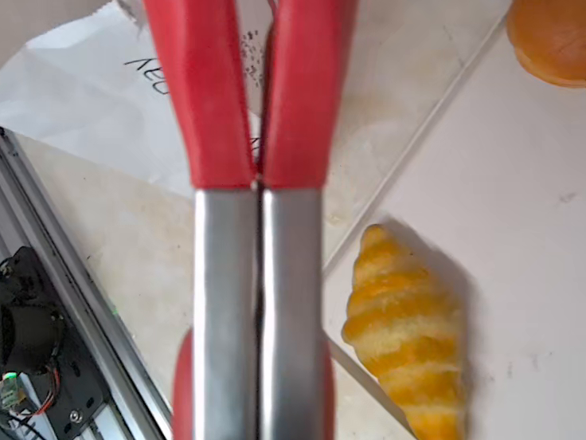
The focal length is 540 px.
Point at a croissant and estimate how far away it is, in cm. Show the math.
Position in the image: (401, 331)
Edge pixels: (371, 372), (459, 306)
Size in pixels = √((459 - 371)² + (372 - 306)²) = 110 px
Physical size ≈ 7.3 cm
Distance from the camera = focal length · physical size / size in pixels = 540 · 7.3 / 110 = 35.8 cm
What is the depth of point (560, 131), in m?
0.38
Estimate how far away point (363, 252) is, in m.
0.40
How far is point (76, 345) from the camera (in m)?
0.54
